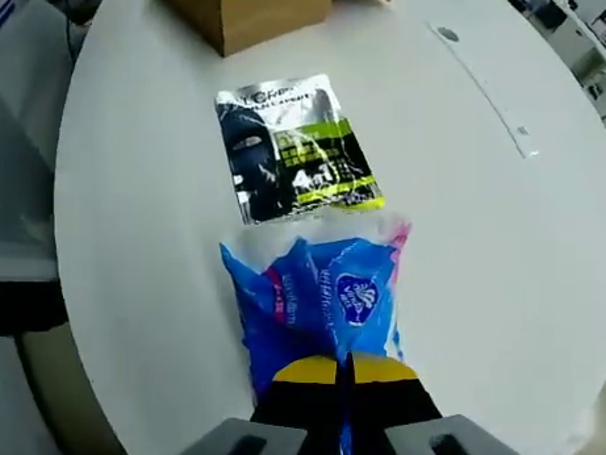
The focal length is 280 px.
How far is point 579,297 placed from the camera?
23.6cm

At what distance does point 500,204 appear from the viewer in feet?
0.84

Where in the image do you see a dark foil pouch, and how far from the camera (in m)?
(295,163), 0.240 m

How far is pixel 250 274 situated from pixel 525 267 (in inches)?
11.66

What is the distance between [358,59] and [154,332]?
0.36m

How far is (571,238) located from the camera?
26.0cm

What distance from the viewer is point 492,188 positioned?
26.1cm

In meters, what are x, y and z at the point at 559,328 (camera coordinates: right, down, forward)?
(0.322, 0.133, 0.223)

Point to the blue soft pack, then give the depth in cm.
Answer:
(318, 301), 10.7 cm

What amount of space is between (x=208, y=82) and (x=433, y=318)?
0.33 m

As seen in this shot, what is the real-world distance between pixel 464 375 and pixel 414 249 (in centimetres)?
13.7

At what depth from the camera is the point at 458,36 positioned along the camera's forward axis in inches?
13.64

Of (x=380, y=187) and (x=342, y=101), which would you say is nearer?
(x=380, y=187)

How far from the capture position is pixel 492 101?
305 mm

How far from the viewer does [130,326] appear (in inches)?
7.55

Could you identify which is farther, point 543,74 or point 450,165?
point 543,74

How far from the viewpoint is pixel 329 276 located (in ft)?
0.35

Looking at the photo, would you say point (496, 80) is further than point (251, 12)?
Yes

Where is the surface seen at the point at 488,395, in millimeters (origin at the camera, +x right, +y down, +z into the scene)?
(182, 176, 198)
